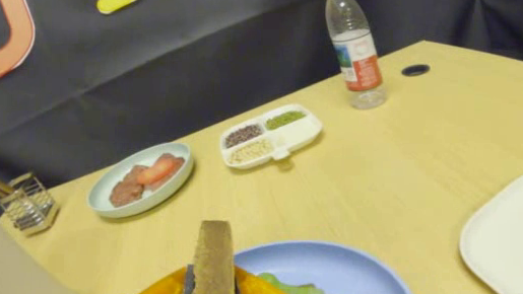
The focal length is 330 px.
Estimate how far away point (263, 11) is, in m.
0.760
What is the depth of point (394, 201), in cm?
29.2
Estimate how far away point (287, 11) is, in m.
0.765
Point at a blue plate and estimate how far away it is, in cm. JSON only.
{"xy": [333, 267], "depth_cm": 22.6}
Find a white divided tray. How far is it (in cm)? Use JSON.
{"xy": [288, 137], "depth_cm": 49.7}
